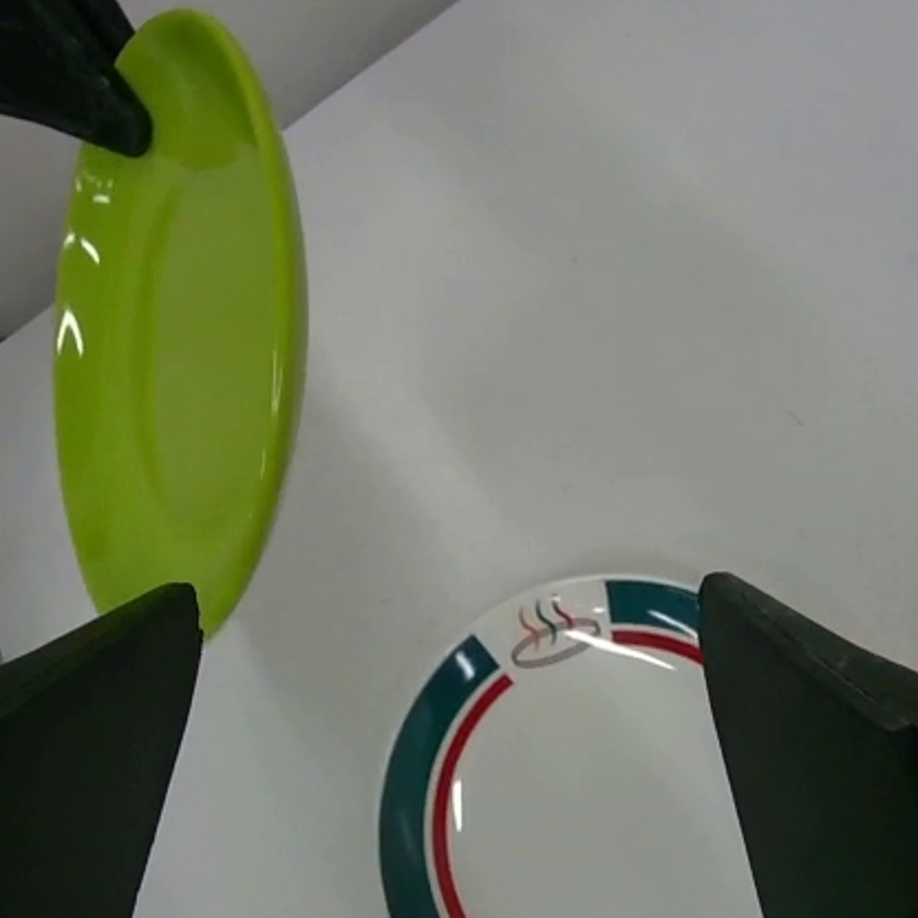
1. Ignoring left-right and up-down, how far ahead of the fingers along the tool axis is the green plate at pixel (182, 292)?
approx. 4.0 inches
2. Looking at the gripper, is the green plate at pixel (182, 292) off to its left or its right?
left
